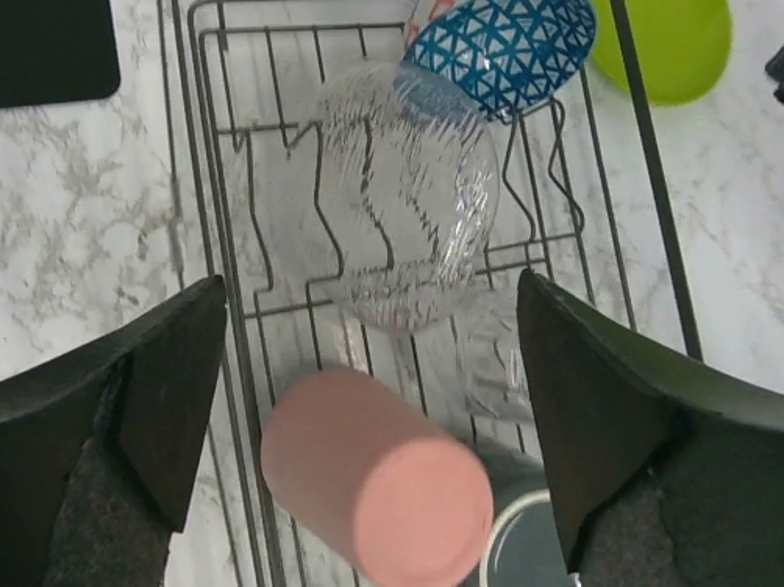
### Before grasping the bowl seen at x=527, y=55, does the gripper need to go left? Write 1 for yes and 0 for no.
0

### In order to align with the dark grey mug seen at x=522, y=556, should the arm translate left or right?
Right

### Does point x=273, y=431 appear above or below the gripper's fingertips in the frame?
Below

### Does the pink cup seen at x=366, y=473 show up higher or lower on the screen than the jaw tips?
Lower

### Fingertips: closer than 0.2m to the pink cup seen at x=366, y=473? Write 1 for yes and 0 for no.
1

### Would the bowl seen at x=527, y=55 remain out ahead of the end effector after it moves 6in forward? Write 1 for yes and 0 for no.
1

